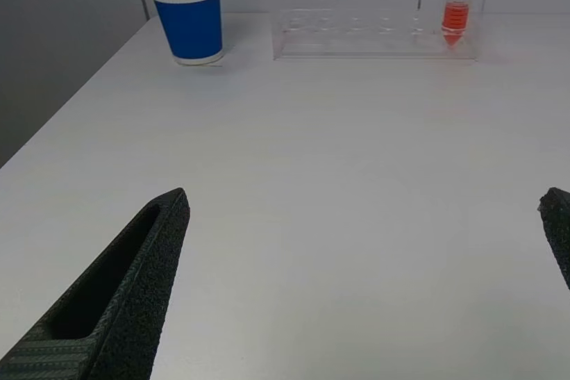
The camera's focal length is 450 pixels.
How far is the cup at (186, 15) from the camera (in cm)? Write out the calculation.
Physical size ≈ 6.6 cm
Edges: (158, 16), (221, 14)
Apparent size = √((221 − 158)² + (16 − 14)²) = 63 px
Distance = focal length × physical size / apparent size = 450 × 6.6 / 63 = 47.1 cm
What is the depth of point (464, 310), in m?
0.253
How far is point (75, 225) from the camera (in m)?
0.310
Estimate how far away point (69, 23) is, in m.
0.715
